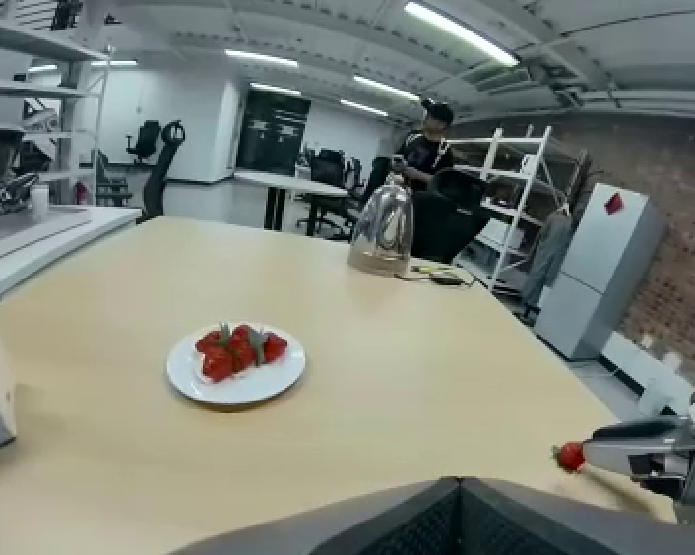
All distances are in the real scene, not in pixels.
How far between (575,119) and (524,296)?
2.333 m

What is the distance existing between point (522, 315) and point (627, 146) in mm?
2119

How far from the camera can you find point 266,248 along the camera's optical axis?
0.769m

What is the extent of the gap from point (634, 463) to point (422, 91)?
6.164 meters

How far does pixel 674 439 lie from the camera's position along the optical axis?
117 mm

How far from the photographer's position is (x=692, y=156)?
1.400 metres

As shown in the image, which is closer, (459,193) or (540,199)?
(459,193)

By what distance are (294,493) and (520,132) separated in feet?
15.762

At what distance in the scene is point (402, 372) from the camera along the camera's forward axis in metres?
0.370

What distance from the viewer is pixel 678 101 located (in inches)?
52.67

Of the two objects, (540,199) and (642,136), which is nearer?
(642,136)

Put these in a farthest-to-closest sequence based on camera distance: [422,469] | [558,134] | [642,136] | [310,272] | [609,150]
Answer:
[558,134], [609,150], [642,136], [310,272], [422,469]

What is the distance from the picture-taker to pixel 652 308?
64.17 inches

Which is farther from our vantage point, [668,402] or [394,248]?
[668,402]

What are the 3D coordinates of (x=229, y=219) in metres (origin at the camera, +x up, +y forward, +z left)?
(0.788, 4.197, 1.589)

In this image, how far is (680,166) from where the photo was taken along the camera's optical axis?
59.42 inches

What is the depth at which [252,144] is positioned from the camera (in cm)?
658.1

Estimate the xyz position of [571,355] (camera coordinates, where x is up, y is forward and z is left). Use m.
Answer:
(-0.602, 1.917, -1.827)

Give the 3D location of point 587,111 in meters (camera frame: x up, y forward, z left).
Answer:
(2.100, 2.545, -2.506)

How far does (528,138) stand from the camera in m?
2.725

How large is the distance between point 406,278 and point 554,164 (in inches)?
137.18

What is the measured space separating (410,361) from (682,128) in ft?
10.891

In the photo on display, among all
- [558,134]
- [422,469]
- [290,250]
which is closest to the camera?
[422,469]
